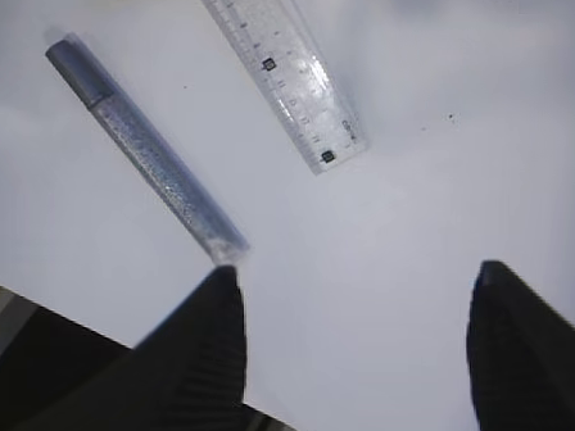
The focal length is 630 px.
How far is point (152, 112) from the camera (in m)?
0.30
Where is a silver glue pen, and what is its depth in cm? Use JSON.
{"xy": [144, 146], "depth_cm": 29.6}
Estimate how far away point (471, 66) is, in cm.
27.5
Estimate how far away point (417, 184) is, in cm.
28.9
